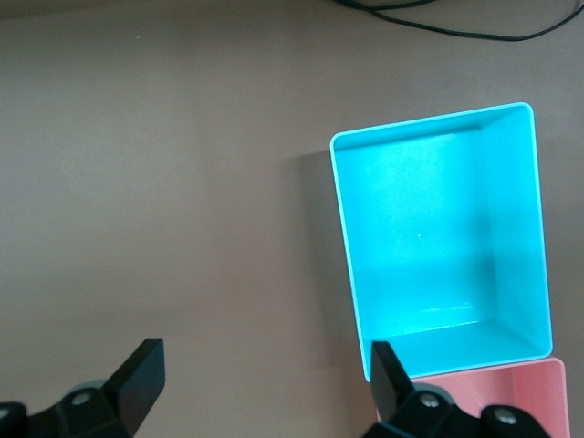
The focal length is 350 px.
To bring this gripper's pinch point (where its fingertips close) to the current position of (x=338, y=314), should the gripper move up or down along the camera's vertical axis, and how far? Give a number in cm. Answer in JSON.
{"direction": "down", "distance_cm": 8.4}

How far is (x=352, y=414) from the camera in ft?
1.84

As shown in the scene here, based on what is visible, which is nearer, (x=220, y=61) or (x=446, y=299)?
(x=220, y=61)

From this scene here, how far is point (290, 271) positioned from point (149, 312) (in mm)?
228

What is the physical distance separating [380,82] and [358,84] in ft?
0.11

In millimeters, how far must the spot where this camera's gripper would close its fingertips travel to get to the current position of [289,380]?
436

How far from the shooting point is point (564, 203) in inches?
20.50

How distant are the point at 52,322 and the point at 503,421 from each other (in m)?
0.64

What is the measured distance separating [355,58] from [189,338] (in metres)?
0.48

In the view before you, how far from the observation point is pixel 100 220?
20.74 inches

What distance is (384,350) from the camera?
0.444ft

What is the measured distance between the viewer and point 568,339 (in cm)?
54.5

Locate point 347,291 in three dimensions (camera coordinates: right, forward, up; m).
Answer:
(0.081, 0.538, -0.108)

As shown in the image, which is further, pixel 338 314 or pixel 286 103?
pixel 338 314

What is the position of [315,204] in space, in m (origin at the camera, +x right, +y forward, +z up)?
(0.031, 0.523, 0.023)

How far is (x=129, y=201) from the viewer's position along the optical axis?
1.717 feet

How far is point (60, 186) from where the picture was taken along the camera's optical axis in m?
0.52

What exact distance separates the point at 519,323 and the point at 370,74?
413 millimetres

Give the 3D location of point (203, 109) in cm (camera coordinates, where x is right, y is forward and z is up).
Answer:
(-13.0, 50.7, 16.1)

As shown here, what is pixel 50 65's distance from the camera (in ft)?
1.65

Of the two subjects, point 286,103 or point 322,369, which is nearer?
point 286,103

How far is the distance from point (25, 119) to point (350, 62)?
480 mm

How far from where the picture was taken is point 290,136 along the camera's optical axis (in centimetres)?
51.1

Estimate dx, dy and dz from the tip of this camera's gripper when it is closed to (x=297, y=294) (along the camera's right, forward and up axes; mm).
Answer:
(15, 375, -53)

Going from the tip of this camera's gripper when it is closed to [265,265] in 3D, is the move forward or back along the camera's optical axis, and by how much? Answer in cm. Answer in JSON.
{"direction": "forward", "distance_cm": 37.0}
